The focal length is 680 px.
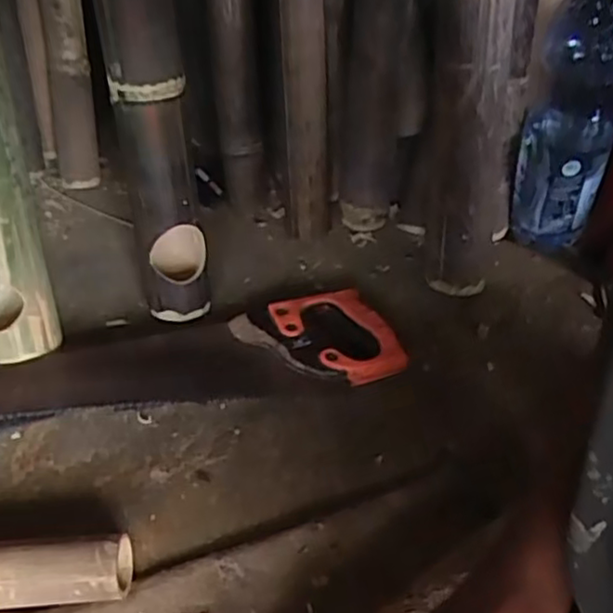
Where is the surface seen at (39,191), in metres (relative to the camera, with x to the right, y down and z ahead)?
(-0.332, -0.143, 0.836)

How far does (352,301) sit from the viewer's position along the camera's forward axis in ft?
2.30

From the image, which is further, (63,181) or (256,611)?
(63,181)

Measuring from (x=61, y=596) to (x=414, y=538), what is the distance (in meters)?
0.28

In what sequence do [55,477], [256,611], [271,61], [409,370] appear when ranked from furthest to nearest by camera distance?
[271,61] > [409,370] > [55,477] > [256,611]

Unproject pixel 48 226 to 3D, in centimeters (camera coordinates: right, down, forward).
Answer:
(-30.9, -9.7, 80.7)

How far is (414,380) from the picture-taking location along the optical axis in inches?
26.45

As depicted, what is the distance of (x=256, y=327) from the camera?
65.9 centimetres

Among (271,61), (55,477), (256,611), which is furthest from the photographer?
(271,61)

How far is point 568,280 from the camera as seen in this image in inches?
29.89

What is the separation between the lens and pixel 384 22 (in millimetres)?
702

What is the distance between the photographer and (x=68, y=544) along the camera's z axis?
51.7 centimetres

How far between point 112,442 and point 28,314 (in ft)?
0.46

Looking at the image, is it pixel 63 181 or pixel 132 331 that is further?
pixel 63 181

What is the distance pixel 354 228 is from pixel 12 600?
51.0cm

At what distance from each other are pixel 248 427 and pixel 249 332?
9.1 centimetres

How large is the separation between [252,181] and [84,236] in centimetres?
21.0

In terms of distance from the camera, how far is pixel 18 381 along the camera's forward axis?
2.005ft

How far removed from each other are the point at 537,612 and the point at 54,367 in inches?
18.26

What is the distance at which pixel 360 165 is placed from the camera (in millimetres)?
820

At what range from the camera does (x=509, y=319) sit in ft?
2.38

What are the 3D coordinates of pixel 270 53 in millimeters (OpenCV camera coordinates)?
(-42, -299, 795)
